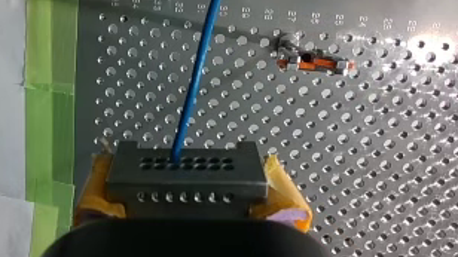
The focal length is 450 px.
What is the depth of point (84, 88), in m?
0.432
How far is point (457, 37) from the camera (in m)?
0.379
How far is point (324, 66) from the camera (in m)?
0.243
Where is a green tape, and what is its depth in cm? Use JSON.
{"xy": [52, 2], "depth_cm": 41.8}
